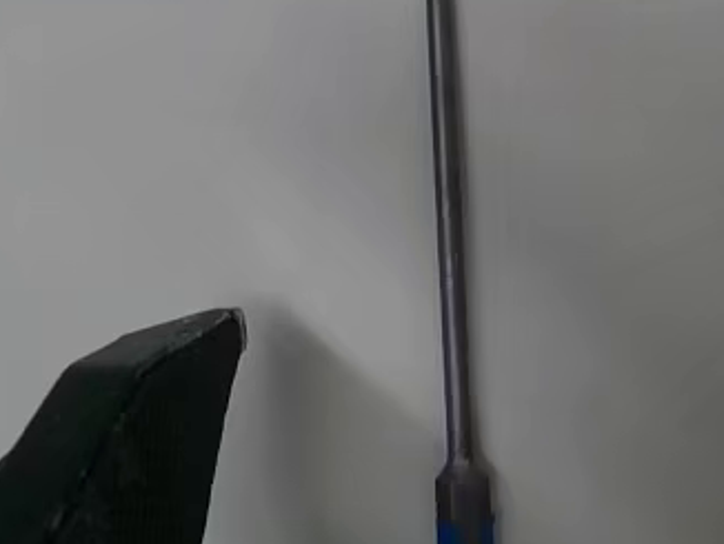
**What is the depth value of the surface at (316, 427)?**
12.1 centimetres.

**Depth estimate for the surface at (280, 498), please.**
12.0 centimetres.

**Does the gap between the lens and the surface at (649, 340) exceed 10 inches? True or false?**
False.

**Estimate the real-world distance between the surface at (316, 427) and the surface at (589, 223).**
4.7 centimetres.

